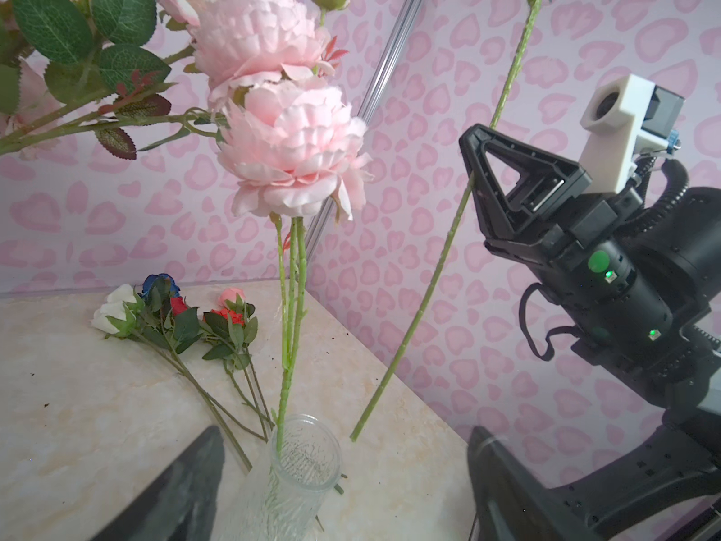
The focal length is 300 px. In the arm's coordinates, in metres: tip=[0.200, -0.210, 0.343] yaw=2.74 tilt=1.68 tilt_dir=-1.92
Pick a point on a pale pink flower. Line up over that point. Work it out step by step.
Pale pink flower: pixel (292, 143)
Spot straight below the gripper: below the picture
Error right in the picture ≈ -0.054 m
Error up in the picture ≈ 0.065 m
Picture right, in the arm's axes = (cos(yaw), sin(yaw)) = (cos(2.74), sin(2.74)) = (-0.920, 0.391)
Picture up, in the arm's axes = (-sin(yaw), cos(yaw)) = (-0.391, -0.920)
Move = error right × picture right + error up × picture up = -0.054 × (-0.920, 0.391) + 0.065 × (-0.391, -0.920) = (0.024, -0.081) m
Target = tip + move = (0.200, -0.210) + (0.024, -0.081) = (0.224, -0.291) m
Distance to move = √(0.024² + (-0.081)²) = 0.084 m
Already lined up (within 0.02 m)? 0.084 ≥ 0.02, so no
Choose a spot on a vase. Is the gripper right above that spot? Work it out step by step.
Vase: pixel (271, 511)
Spot straight below the gripper: below the picture
Error right in the picture ≈ 0.026 m
Error up in the picture ≈ 0.097 m
Picture right, in the arm's axes = (cos(yaw), sin(yaw)) = (cos(2.74), sin(2.74)) = (-0.920, 0.391)
Picture up, in the arm's axes = (-sin(yaw), cos(yaw)) = (-0.391, -0.920)
Move = error right × picture right + error up × picture up = 0.026 × (-0.920, 0.391) + 0.097 × (-0.391, -0.920) = (-0.062, -0.079) m
Target = tip + move = (0.200, -0.210) + (-0.062, -0.079) = (0.138, -0.289) m
Distance to move = √((-0.062)² + (-0.079)²) = 0.100 m
Lined up (within 0.02 m)? 0.100 ≥ 0.02, so no
